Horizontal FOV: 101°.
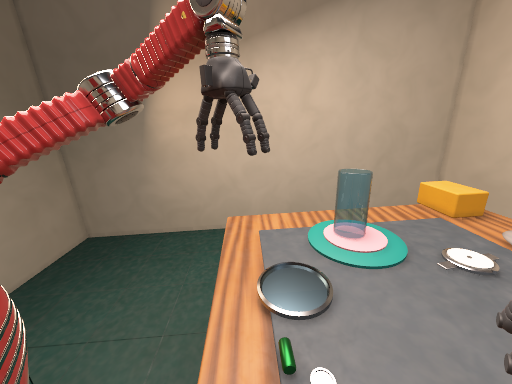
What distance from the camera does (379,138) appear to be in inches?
94.88

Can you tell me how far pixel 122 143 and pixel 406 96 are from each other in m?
3.097

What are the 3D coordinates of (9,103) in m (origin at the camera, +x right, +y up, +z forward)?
(-2.088, 0.749, 1.799)

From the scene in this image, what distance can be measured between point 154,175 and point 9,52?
59.64 inches

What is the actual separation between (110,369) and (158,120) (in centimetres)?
203.5

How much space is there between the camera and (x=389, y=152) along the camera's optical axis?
246.4 cm

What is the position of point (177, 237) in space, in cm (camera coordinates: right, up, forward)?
(-91.3, -52.9, 246.9)

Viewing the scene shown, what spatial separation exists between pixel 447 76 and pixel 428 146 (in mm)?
730

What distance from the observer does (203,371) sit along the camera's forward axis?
416 millimetres

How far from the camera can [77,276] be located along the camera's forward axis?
73.92 inches

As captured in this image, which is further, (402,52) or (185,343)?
(402,52)

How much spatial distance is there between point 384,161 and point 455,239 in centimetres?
194.4

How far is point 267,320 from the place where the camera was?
51.8 centimetres

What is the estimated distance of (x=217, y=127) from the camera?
0.458m

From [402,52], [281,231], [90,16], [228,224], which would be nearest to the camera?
[281,231]

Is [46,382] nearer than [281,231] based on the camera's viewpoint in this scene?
No

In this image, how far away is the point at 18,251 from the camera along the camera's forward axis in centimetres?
179.7

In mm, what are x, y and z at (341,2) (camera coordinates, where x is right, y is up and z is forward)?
(809, 1793, 2010)

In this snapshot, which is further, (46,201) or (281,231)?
(46,201)

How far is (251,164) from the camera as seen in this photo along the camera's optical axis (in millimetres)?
2419

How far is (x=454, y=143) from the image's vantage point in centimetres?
237.0

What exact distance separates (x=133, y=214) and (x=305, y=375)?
263.2cm

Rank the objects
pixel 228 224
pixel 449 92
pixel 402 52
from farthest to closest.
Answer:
pixel 449 92 > pixel 402 52 > pixel 228 224
